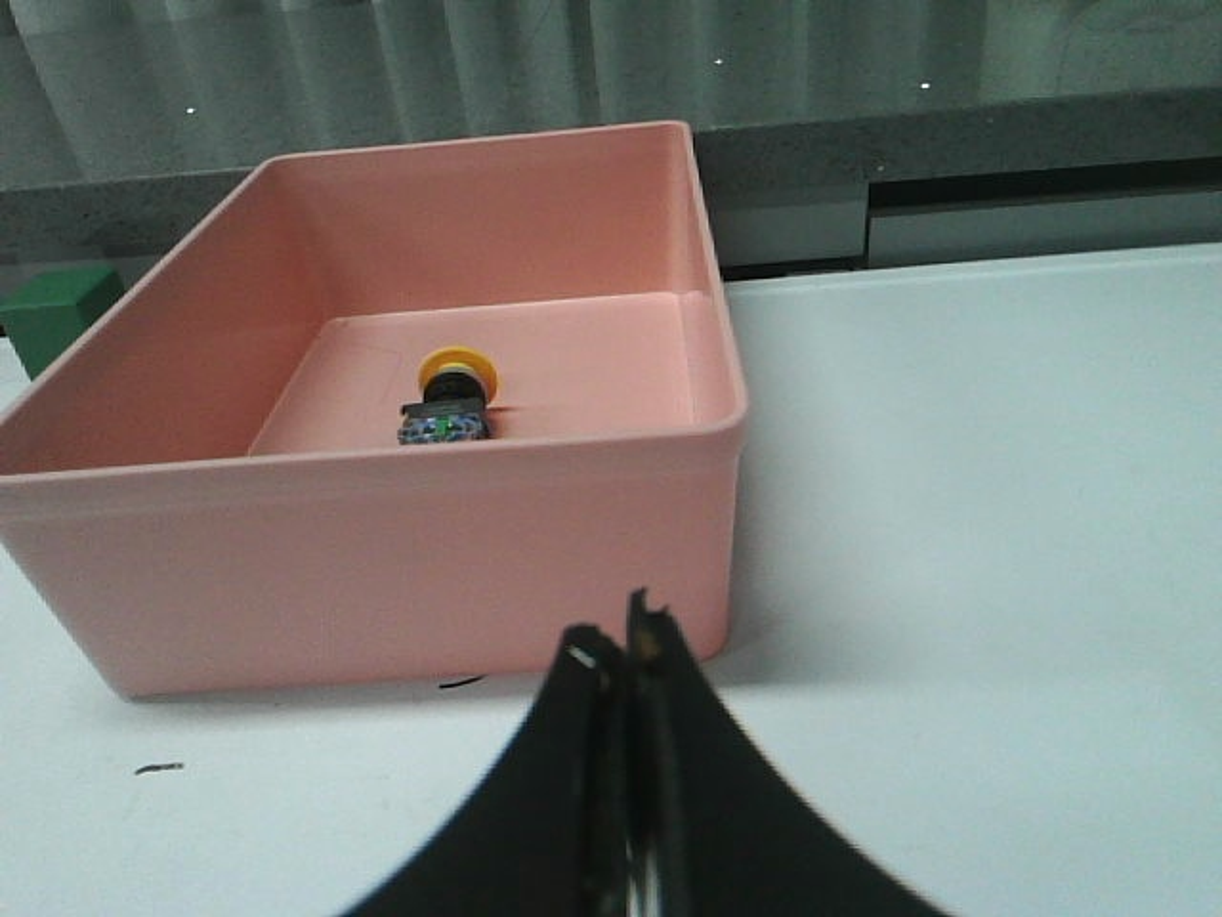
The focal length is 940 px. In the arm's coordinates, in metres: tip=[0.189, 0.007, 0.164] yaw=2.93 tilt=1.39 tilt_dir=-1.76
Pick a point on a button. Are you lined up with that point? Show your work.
Button: pixel (447, 402)
Going straight down, the gripper lands: below the image
Error right in the image ≈ -0.089 m
Error up in the image ≈ 0.287 m
Image right, in the arm's axes = (cos(yaw), sin(yaw)) = (cos(2.93), sin(2.93)) = (-0.978, 0.210)
Image up, in the arm's axes = (-sin(yaw), cos(yaw)) = (-0.210, -0.978)
Move = error right · image right + error up · image up = -0.089 · (-0.978, 0.210) + 0.287 · (-0.210, -0.978) = (0.027, -0.299) m
New position = tip + move = (0.189, 0.007) + (0.027, -0.299) = (0.216, -0.292) m
Distance to move = √(0.027² + (-0.299)²) = 0.300 m
Lined up (within 0.02 m)? 0.300 ≥ 0.02, so no
